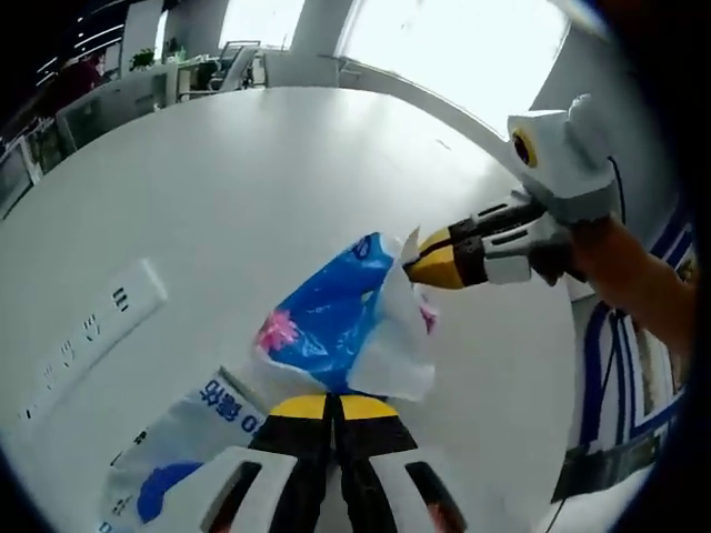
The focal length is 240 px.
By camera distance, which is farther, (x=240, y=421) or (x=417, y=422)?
(x=417, y=422)

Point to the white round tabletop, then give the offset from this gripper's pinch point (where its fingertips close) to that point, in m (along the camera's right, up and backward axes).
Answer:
(223,201), offset (-0.144, 0.144, -0.120)

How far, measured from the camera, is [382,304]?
120 mm

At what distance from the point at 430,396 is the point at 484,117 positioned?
1.991m

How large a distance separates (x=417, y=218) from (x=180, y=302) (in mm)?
299

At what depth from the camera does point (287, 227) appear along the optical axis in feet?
0.803

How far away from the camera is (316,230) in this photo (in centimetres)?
25.1

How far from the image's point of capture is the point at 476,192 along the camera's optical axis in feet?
1.373

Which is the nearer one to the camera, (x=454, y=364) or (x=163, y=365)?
(x=163, y=365)

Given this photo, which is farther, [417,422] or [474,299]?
[474,299]

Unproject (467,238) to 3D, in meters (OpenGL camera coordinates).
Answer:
(0.094, 0.032, -0.166)

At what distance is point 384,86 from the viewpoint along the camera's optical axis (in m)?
1.567

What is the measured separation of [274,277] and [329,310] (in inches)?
3.29

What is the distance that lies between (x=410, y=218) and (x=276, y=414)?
286mm

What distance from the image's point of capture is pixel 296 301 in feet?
0.491

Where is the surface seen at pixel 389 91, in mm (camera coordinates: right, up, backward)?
(382, 1681, -1590)

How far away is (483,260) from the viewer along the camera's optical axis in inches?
5.40

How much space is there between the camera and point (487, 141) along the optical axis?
135.3cm

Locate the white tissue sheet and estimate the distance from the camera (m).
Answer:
(397, 333), 0.121 m
